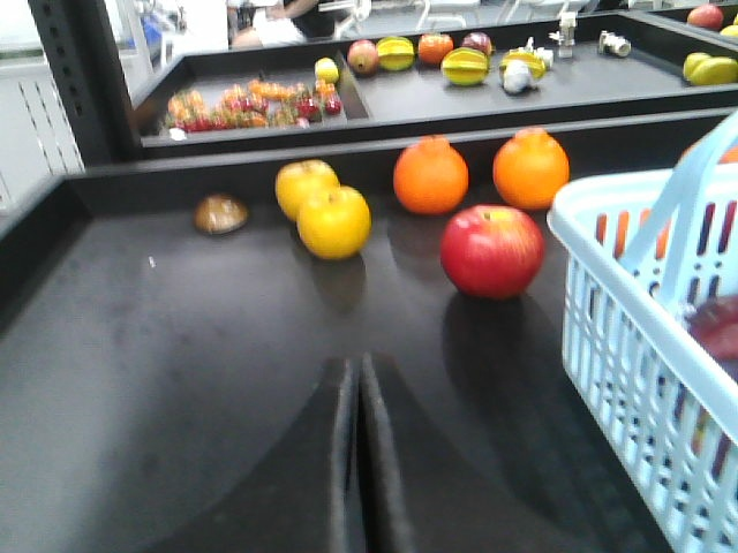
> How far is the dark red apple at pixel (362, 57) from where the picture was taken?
142.0cm
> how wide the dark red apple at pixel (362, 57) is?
7.9cm
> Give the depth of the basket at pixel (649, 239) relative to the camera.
30.3cm
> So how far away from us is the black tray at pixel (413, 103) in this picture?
121.4cm
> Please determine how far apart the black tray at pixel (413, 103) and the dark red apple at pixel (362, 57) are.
28.8cm
